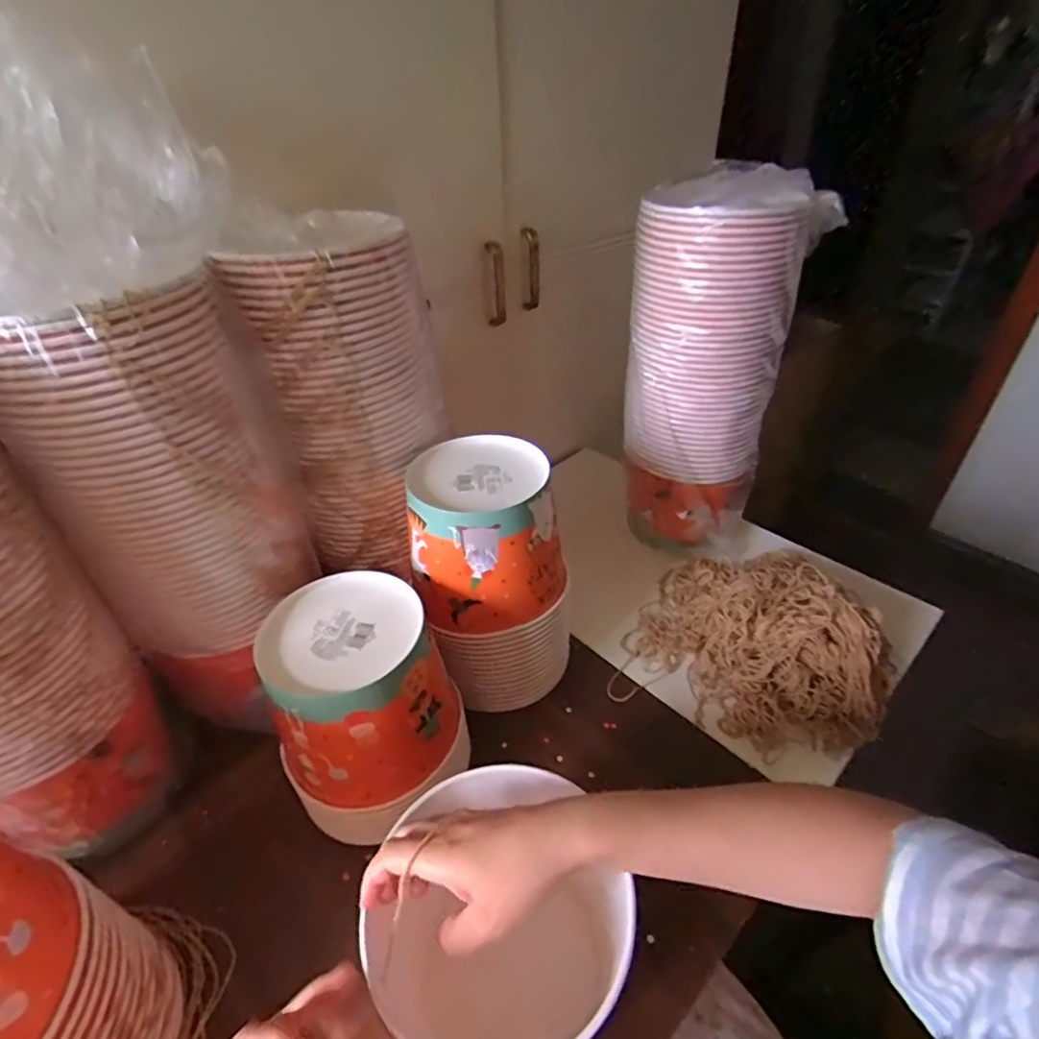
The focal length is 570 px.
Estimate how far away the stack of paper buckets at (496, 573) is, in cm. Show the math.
Edges: (468, 435), (510, 711)
True span ≈ 28.4 cm
Span in the image = √((510 - 468)² + (711 - 435)²) = 279 px
Distance from the camera = focal length · true span / span in the image = 570 · 28.4 / 279 = 58.0 cm
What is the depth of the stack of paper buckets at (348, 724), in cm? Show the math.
Edges: (290, 593), (390, 830)
True span ≈ 22.0 cm
Span in the image = √((390 - 290)² + (830 - 593)²) = 257 px
Distance from the camera = focal length · true span / span in the image = 570 · 22.0 / 257 = 48.8 cm
